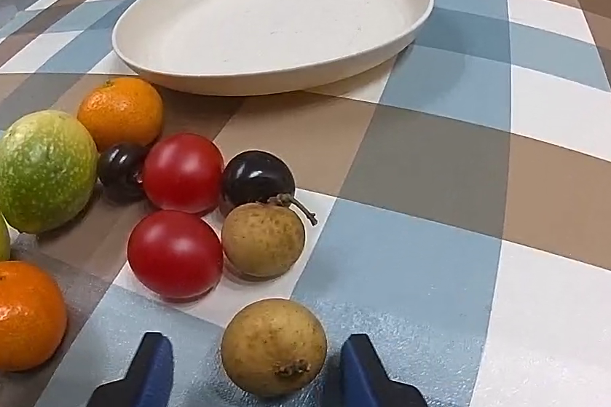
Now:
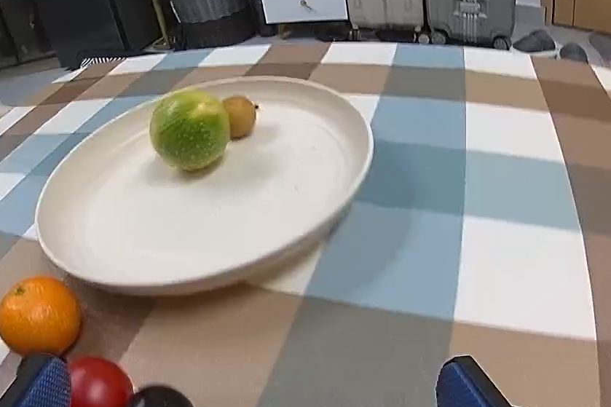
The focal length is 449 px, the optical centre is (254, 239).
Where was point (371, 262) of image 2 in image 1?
[435, 86]
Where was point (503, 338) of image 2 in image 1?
[555, 152]
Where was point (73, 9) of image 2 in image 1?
out of view
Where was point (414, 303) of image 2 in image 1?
[475, 117]
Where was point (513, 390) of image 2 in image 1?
[566, 197]
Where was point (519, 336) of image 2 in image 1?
[567, 152]
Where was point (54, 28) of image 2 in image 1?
out of view
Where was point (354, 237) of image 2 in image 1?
[417, 68]
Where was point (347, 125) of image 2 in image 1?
out of view
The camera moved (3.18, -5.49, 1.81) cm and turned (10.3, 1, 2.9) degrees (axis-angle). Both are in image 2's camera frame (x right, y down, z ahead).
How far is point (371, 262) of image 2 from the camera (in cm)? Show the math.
Match in image 1: (435, 86)
Lens distortion: too large to triangulate
Estimated depth ≈ 20.0 cm
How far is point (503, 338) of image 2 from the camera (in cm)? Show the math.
Match in image 1: (555, 152)
Lens distortion: too large to triangulate
Estimated depth ≈ 15.5 cm
